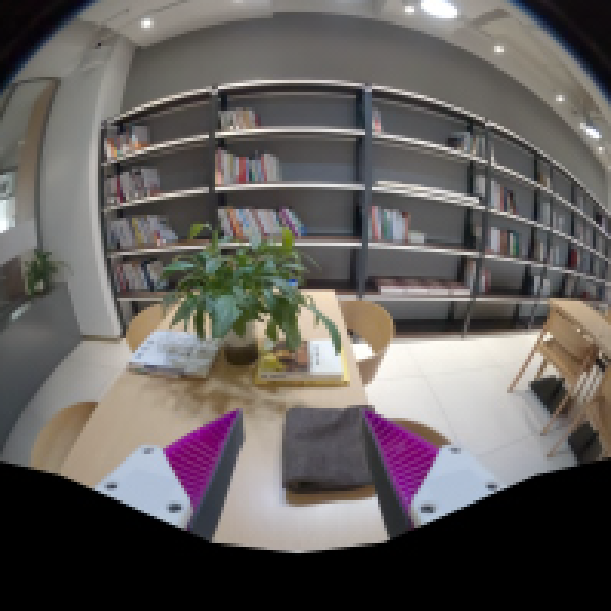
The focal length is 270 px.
Tell me the distance from the viewpoint to the surface at <277, 136>. No need to be exact.
1.7 m
From this vantage point, how far off is the surface at <489, 345>? No need to be exact.
2.1 m
How far off is the surface at <139, 419> from whoever took this picture? No need to be exact.
0.5 m
